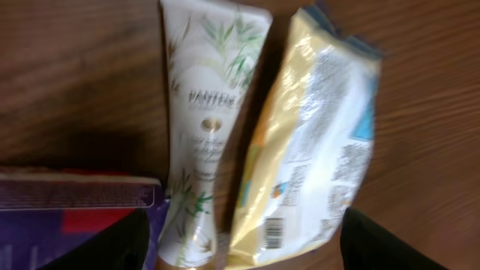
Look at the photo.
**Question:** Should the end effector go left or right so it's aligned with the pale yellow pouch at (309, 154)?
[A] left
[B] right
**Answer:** [B] right

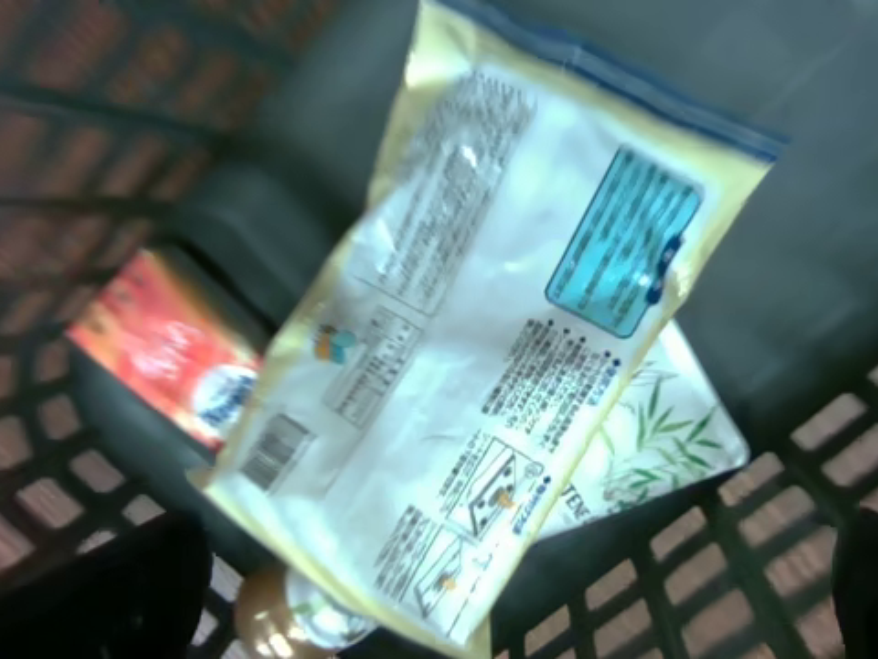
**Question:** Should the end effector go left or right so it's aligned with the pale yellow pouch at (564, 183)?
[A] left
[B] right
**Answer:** [B] right

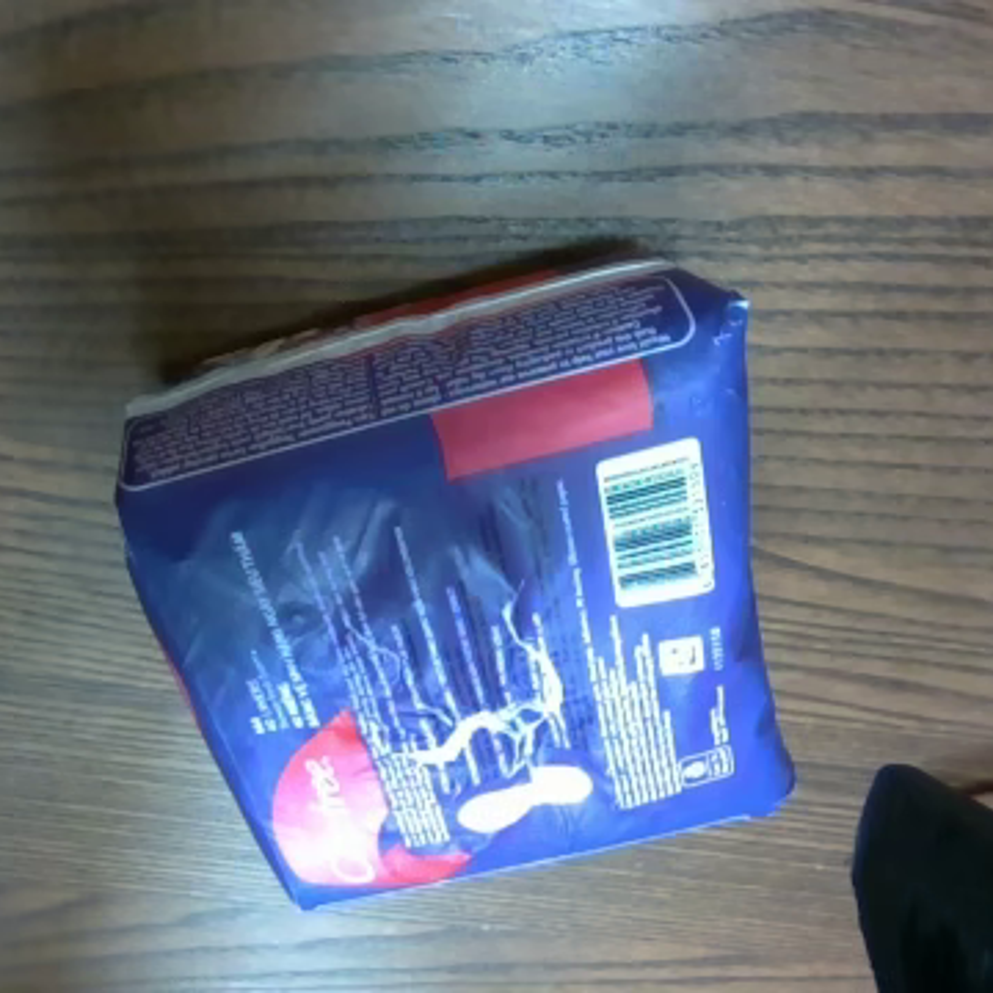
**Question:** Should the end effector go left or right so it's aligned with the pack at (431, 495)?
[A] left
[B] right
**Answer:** [B] right

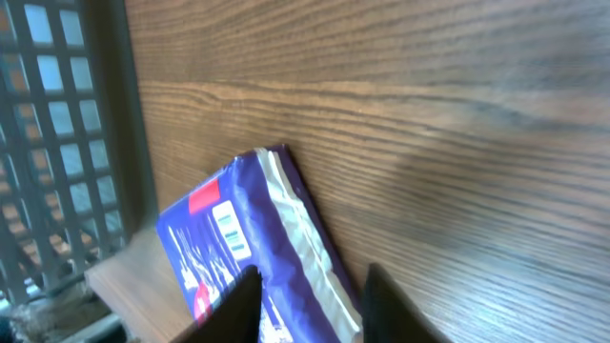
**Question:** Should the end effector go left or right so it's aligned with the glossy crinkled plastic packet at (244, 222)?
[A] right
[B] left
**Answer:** [B] left

